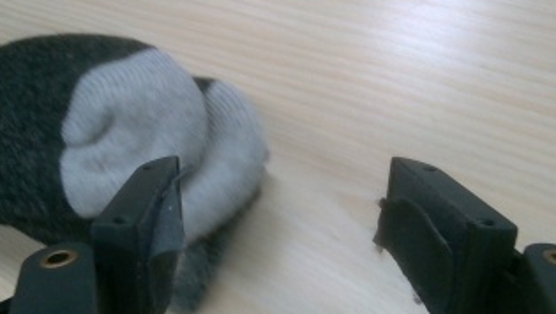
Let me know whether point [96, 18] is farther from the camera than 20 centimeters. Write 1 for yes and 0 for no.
1
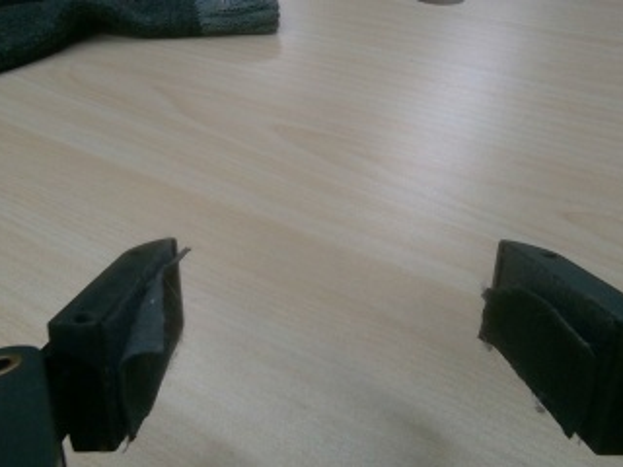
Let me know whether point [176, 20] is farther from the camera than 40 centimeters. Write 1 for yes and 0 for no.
0
